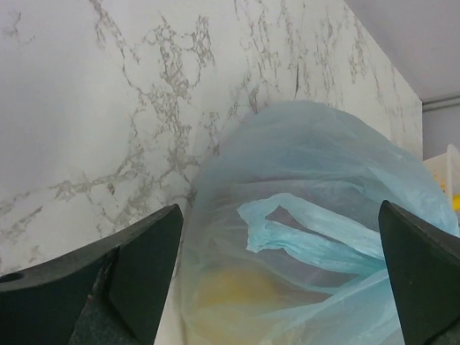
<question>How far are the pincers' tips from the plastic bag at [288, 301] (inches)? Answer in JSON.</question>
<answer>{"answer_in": 4.3}</answer>
